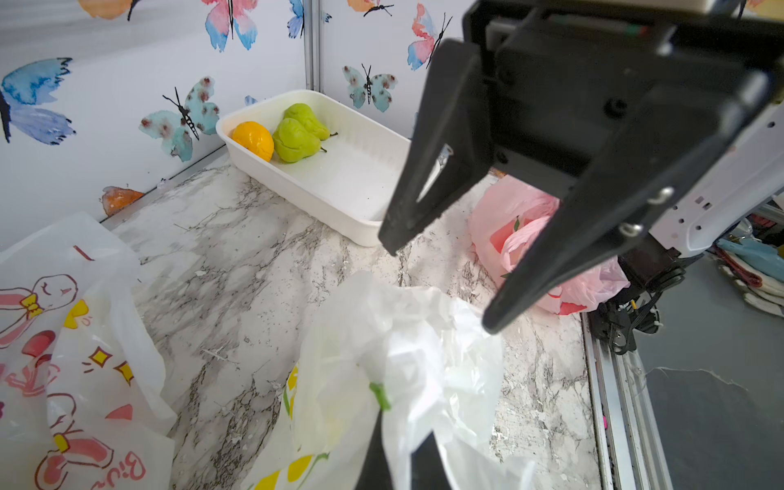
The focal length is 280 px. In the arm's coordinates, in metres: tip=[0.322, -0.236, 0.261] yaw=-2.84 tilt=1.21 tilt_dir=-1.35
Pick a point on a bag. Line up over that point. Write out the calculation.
Bag: at (513, 213)
Spot straight below the gripper: (349, 477)
Gap right in the image: about 0.218 m
Gap up in the image: about 0.303 m
Image right, in the arm's axes = (cos(yaw), sin(yaw)) = (cos(-2.84), sin(-2.84)) = (-0.955, -0.297)
Image up, in the arm's axes = (-sin(yaw), cos(yaw)) = (0.297, -0.955)
Move = gap right * image right + gap up * image up = 0.218 * (-0.955, -0.297) + 0.303 * (0.297, -0.955) = (-0.118, -0.354) m
Goal = tip + move = (0.322, -0.236) + (-0.118, -0.354) = (0.204, -0.590) m
Length of the move = sqrt((-0.118)^2 + (-0.354)^2) = 0.373 m
Lined up before moving (within 0.02 m)? 0.373 >= 0.02, so no
